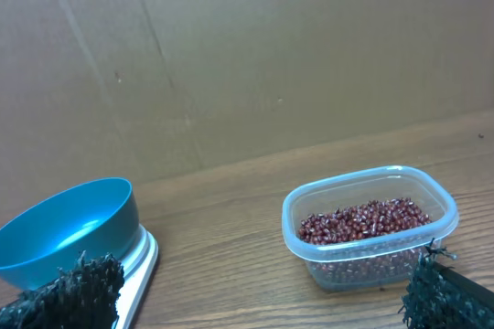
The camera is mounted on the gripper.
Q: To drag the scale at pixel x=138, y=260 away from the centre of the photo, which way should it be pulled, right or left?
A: Left
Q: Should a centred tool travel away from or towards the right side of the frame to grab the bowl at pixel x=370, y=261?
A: Towards
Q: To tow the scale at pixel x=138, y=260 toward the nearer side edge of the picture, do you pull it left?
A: Yes
